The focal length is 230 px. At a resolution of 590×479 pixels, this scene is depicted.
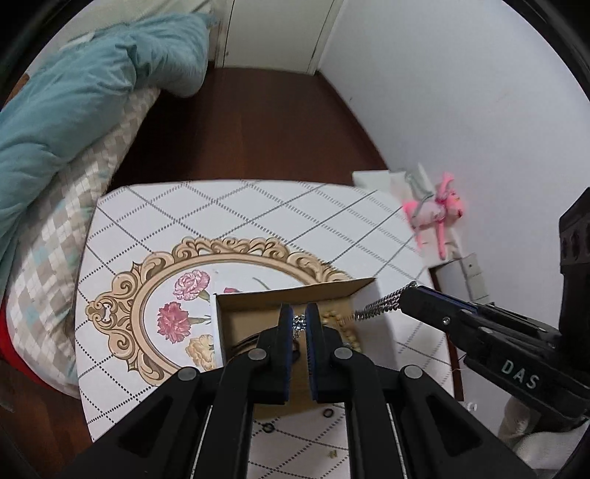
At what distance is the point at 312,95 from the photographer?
1490mm

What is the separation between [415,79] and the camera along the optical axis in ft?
2.438

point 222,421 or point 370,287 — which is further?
point 370,287

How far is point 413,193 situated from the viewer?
825mm

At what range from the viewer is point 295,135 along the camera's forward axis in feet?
3.818

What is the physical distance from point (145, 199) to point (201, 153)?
78.1 cm

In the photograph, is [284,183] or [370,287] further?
[284,183]

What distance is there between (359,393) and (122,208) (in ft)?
1.227

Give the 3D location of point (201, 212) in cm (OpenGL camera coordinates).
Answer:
(-13.7, 5.4, -30.3)

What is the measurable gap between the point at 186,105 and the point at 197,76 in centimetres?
52.1

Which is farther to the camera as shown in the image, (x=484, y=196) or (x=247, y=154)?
(x=247, y=154)

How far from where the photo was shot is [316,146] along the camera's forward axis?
1.161 metres

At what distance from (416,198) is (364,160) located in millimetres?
534

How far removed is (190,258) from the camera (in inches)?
10.62

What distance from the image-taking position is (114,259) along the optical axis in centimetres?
23.6

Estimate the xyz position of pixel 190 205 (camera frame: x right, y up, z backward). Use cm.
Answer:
(-15.6, 6.5, -30.3)

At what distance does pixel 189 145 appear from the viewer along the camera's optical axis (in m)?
0.943
